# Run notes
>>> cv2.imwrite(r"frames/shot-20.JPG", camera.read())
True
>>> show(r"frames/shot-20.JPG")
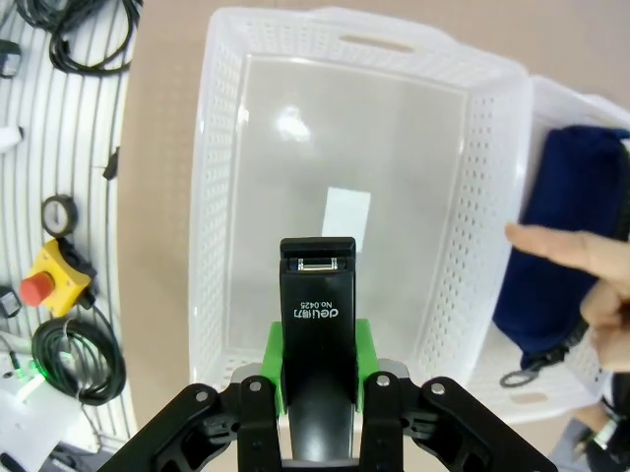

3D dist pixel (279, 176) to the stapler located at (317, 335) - 18.7 cm
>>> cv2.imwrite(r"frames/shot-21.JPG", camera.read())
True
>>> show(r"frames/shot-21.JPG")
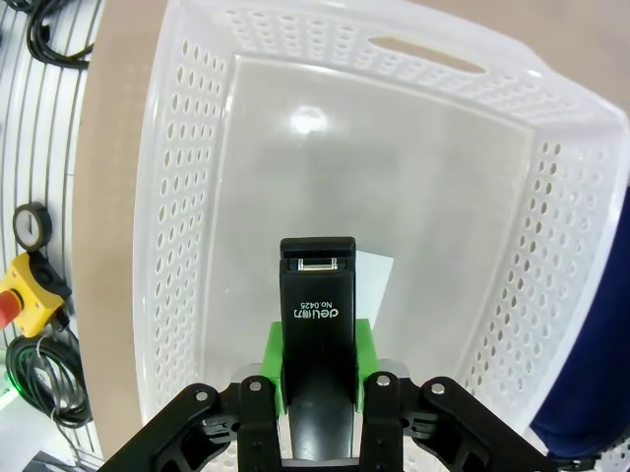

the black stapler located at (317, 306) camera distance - 11.7 cm
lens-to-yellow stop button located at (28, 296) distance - 31.2 cm
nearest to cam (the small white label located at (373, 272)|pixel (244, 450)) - Pixel (244, 450)
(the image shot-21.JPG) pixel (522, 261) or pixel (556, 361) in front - Pixel (556, 361)
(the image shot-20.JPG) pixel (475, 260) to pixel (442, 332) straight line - 7.5 cm
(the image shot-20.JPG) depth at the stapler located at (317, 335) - 11.8 cm
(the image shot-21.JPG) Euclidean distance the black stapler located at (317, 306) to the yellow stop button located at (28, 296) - 38.5 cm
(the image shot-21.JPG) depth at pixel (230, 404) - 10.1 cm
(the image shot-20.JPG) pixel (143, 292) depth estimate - 30.4 cm
